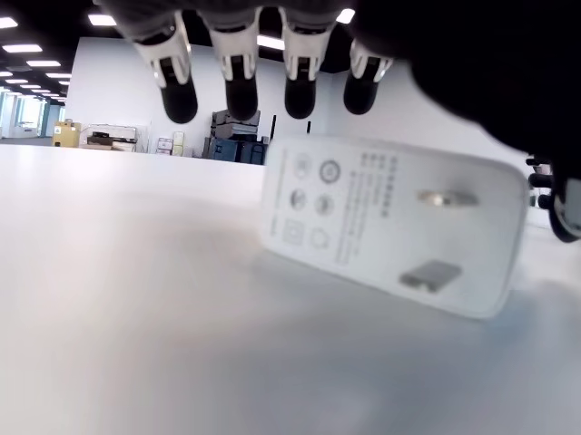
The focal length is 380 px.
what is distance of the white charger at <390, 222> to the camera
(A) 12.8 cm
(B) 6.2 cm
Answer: B
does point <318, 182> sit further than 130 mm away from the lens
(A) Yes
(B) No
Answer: B
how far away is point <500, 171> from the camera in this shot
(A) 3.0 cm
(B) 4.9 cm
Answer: B
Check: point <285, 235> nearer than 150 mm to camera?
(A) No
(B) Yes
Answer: B
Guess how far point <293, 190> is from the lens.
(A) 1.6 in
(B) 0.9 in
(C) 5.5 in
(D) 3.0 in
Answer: D
